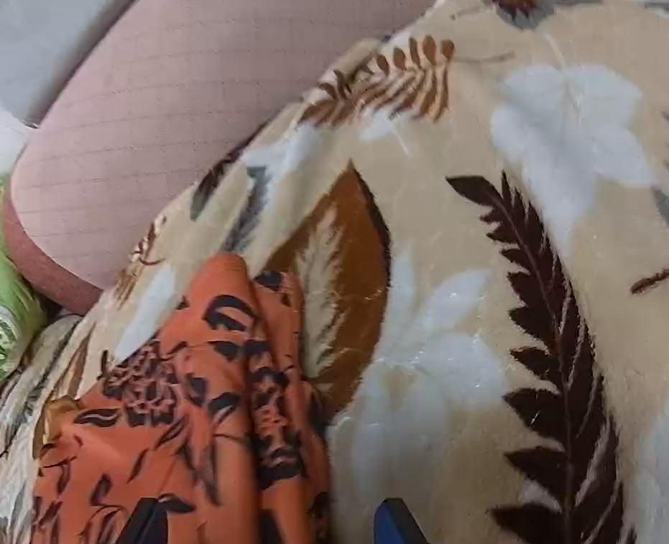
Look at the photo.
At what distance from the camera does pixel (497,494) appear? Give it in millimetres. Answer in JSON.
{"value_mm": 125}
How far away from the viewer does the orange garment at (202,493) sit? Give it in millimetres. Answer in JSON.
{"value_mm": 141}
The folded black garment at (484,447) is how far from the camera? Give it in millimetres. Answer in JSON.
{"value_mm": null}
